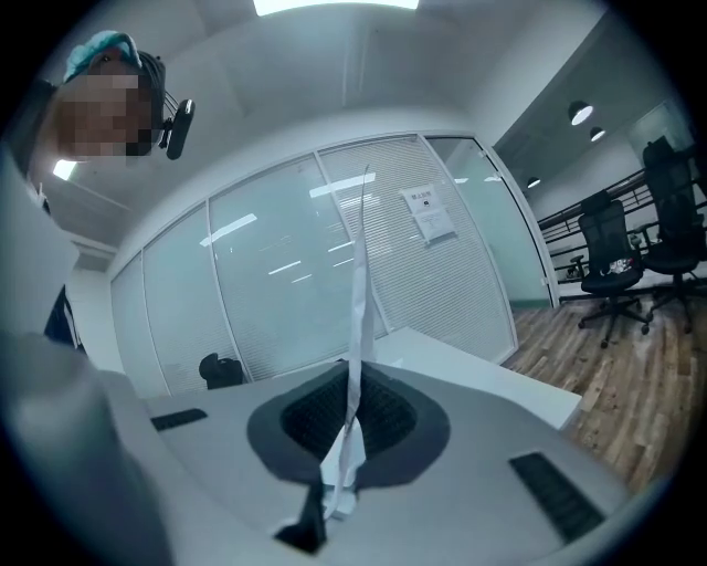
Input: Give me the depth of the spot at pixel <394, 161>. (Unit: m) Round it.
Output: Approximately 1.30 m.
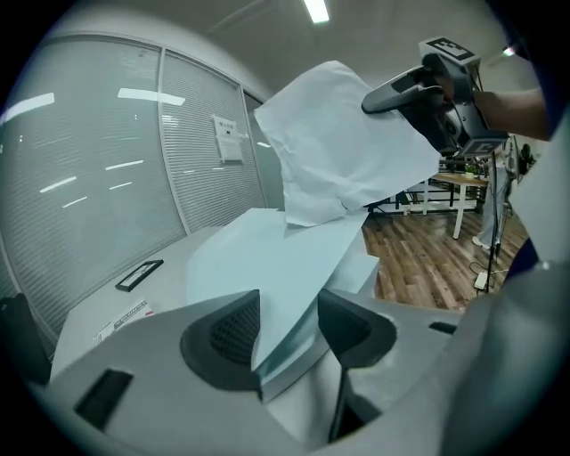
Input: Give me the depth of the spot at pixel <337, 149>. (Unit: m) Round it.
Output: Approximately 0.16 m.
